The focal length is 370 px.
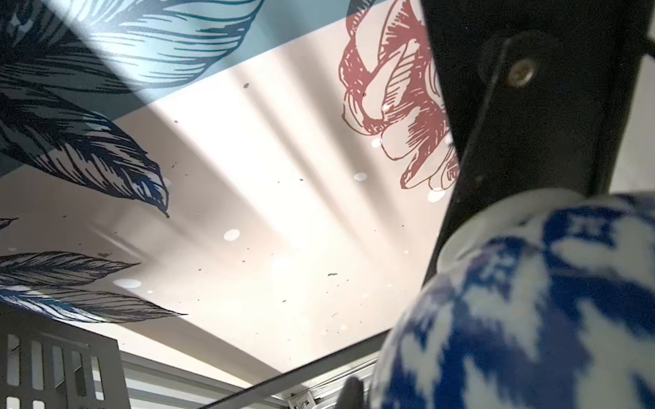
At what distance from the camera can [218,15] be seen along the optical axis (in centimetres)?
21.2

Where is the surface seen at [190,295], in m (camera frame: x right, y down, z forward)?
(-0.134, 0.086, 0.412)

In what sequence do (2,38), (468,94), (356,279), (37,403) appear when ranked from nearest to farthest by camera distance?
(468,94), (2,38), (37,403), (356,279)

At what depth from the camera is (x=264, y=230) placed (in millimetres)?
355

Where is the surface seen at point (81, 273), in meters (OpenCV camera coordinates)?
(-0.202, 0.053, 0.361)

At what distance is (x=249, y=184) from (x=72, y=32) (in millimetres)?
138

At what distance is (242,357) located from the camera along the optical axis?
1.773 feet

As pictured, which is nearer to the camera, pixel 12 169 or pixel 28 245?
pixel 12 169

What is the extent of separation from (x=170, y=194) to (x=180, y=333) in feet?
0.718

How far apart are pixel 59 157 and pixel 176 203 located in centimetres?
7.5

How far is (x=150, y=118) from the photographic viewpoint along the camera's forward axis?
0.257 m

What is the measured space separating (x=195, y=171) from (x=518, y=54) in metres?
0.263

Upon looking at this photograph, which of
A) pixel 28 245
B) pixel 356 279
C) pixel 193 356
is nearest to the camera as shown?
pixel 28 245

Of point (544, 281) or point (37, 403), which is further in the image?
point (37, 403)

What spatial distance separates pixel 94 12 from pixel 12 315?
199mm

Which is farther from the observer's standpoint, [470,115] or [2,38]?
[2,38]

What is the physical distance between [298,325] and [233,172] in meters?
0.272

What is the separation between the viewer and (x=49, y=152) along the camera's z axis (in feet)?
0.878

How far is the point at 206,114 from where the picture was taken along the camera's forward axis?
0.847 feet

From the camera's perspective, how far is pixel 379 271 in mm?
440

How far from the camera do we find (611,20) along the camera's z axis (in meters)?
0.065

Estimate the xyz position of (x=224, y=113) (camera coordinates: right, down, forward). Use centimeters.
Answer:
(-6.5, -5.7, 25.9)

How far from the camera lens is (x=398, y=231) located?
1.262 ft
